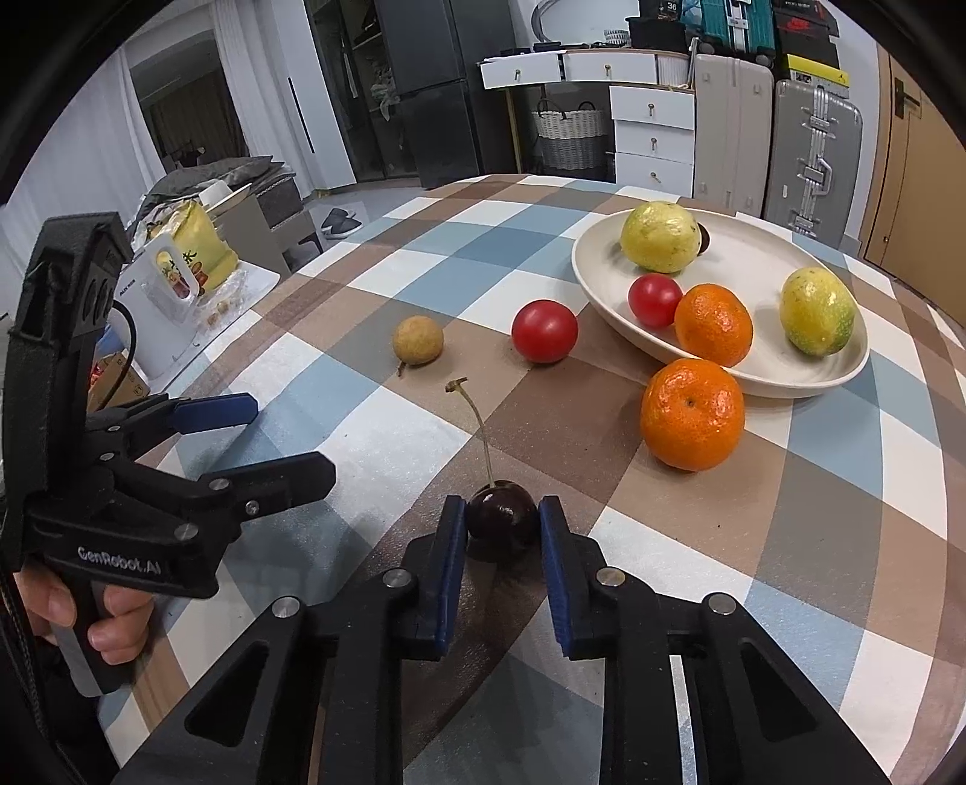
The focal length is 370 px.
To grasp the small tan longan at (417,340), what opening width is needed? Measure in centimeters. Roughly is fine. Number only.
3
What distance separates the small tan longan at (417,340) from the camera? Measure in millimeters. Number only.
181
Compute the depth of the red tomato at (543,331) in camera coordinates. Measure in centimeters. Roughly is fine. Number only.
16
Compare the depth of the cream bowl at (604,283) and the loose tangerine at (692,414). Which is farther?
cream bowl
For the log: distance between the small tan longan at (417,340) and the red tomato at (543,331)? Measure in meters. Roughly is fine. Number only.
0.06
